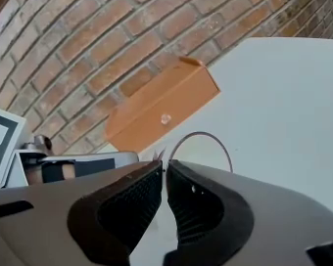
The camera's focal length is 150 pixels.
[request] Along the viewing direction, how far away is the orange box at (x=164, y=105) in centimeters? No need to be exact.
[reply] 27
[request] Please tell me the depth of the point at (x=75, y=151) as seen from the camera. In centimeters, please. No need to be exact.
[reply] 46
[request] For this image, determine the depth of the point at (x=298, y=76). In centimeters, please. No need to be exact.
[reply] 17
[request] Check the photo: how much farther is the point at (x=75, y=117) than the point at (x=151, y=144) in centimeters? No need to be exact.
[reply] 9
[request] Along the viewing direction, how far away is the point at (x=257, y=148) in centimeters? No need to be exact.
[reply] 17
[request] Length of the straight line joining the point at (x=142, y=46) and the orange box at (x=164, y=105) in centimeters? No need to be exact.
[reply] 18
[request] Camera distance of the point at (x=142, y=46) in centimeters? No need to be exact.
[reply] 33
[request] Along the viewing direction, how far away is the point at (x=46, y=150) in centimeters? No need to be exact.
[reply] 14
